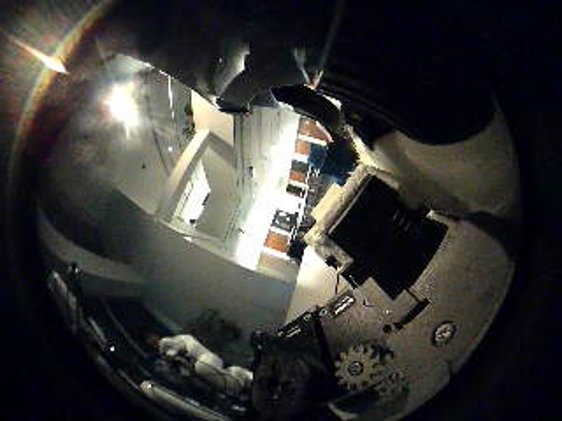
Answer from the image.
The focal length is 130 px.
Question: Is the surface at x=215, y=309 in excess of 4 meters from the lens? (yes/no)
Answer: No

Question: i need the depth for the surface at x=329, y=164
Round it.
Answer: 1.7 meters

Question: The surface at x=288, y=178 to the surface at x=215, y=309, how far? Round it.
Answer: 5.9 meters

